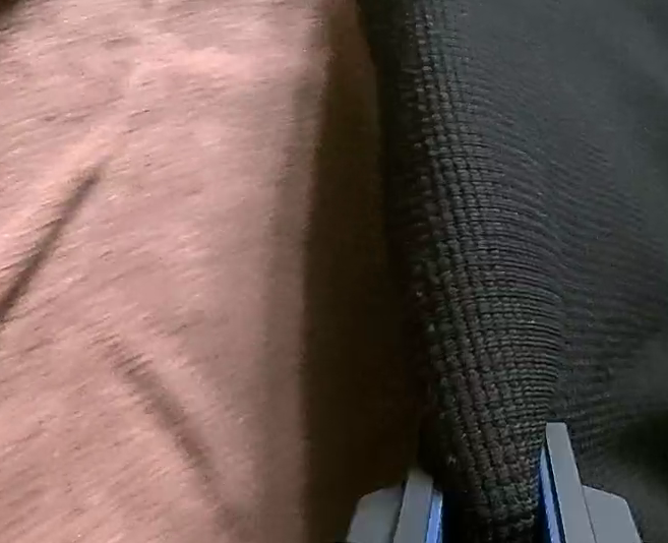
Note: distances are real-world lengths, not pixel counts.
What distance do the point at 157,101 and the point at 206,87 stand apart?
0.015 m

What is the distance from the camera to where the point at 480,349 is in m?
0.105

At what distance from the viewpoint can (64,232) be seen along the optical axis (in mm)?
133

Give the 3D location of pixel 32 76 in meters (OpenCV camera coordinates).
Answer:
(-0.076, -0.045, 0.134)

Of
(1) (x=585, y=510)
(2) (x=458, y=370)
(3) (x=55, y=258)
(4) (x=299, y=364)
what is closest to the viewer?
(1) (x=585, y=510)

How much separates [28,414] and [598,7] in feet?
0.638

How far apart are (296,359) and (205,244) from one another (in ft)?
0.119

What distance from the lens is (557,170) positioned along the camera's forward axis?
136 millimetres

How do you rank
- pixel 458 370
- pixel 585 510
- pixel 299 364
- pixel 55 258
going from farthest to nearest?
pixel 299 364
pixel 55 258
pixel 458 370
pixel 585 510

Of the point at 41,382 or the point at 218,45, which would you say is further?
the point at 218,45

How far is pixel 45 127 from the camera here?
13.4 cm

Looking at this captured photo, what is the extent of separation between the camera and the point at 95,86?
0.143 m

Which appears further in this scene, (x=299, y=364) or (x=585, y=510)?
(x=299, y=364)

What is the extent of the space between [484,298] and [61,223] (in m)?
0.094

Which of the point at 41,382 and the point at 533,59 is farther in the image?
the point at 533,59

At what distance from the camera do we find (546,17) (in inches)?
6.16

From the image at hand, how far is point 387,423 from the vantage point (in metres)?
0.167

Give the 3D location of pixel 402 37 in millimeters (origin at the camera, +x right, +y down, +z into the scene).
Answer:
(13, -52, 131)

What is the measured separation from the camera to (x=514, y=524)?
0.303 feet

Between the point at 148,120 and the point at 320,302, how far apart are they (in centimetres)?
6.5

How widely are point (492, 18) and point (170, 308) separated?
0.104 meters

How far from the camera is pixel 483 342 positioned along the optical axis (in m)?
0.106

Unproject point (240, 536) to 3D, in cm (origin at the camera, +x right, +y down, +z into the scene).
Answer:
(-2.4, 6.1, 13.7)
